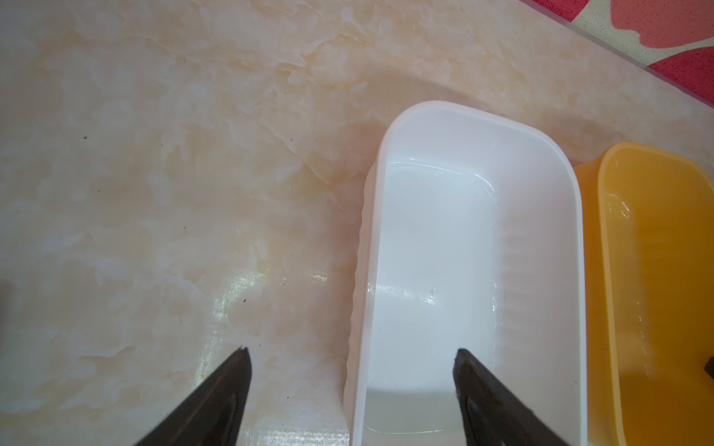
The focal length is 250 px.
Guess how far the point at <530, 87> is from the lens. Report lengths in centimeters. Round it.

28

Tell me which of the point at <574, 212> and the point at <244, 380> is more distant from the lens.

point at <574, 212>

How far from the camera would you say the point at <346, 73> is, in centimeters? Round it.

22

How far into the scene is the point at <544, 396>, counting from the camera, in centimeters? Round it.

18

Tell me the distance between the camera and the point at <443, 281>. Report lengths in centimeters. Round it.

22

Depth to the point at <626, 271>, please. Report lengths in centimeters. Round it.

27

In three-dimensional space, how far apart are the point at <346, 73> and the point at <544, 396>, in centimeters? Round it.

29

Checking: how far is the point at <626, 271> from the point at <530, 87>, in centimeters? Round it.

21

